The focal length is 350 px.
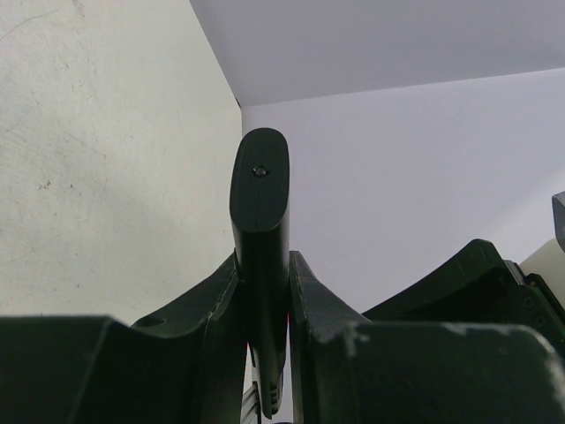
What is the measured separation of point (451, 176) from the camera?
2.877ft

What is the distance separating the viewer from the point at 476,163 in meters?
0.878

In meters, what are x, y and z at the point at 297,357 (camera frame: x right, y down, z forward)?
(0.001, 0.013, 0.032)

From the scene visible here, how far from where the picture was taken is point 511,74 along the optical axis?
93.0cm

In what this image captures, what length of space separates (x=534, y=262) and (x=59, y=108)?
34.0 centimetres

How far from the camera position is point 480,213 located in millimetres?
848

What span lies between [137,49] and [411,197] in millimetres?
704

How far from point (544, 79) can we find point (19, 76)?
113.2cm

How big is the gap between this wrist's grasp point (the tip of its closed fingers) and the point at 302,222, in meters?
0.750

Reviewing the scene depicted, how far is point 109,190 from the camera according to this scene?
12.88 inches

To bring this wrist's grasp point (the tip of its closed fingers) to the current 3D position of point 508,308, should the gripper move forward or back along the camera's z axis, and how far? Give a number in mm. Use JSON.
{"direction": "forward", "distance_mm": 29}

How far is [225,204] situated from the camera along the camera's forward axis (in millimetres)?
725

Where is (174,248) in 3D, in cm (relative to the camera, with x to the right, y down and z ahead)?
(-14.0, 4.3, 45.7)

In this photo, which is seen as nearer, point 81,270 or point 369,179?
point 81,270

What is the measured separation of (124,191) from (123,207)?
0.017m

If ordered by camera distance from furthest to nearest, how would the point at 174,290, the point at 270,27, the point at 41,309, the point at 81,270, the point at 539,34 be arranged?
the point at 539,34 > the point at 270,27 > the point at 174,290 > the point at 81,270 > the point at 41,309

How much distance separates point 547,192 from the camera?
84.6cm

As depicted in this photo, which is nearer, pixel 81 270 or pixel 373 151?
pixel 81 270

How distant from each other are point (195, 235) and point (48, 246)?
29.4 centimetres

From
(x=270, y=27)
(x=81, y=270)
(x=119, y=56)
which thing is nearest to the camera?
(x=81, y=270)

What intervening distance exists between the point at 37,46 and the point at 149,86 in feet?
0.584

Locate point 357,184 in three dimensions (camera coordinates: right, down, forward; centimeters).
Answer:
(20.1, -8.3, 90.3)

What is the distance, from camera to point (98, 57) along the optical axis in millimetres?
328

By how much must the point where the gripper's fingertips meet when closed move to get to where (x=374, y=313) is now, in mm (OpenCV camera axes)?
(62, 41, 59)

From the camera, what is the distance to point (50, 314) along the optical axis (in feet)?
0.800

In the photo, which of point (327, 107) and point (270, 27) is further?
point (327, 107)

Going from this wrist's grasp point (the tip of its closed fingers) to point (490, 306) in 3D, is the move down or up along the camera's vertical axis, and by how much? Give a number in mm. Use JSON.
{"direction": "down", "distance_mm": 33}
